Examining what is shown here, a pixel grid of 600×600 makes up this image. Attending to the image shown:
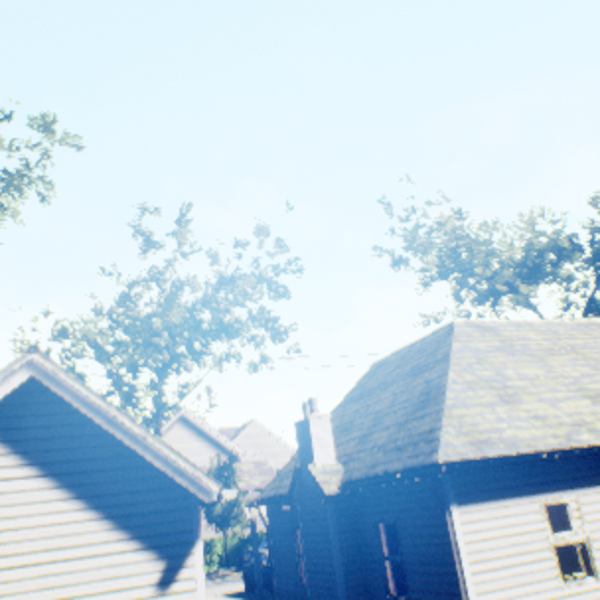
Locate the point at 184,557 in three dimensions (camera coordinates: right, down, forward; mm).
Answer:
(-1822, 3991, 10326)

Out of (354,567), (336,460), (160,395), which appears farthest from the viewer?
(160,395)

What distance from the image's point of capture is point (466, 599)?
11993 millimetres

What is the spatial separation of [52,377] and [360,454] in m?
8.93

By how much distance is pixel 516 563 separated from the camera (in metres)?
12.5

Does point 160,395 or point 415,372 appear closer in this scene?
point 415,372

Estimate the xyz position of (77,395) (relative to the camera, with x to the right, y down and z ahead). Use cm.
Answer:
(-346, 146, 996)

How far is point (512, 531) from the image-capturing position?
1273 cm

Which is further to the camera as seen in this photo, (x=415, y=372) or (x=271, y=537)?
(x=271, y=537)

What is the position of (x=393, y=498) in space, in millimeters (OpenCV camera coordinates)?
(2015, 4241, 14245)

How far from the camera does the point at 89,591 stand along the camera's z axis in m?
9.68

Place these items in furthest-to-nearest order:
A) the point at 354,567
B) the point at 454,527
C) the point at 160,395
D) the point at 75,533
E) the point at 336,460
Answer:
the point at 160,395 > the point at 336,460 > the point at 354,567 > the point at 454,527 > the point at 75,533

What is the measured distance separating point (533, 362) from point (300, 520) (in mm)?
7675

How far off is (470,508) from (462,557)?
892 millimetres

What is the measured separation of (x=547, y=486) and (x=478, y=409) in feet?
6.81

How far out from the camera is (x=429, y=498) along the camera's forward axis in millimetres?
13032

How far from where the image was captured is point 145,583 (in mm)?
9996

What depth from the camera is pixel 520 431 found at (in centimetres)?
1395

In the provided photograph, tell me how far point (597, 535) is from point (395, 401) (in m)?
5.99

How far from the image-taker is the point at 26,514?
9.66 m

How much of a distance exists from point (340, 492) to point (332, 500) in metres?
0.40

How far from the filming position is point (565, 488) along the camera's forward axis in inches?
533

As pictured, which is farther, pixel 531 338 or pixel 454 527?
pixel 531 338
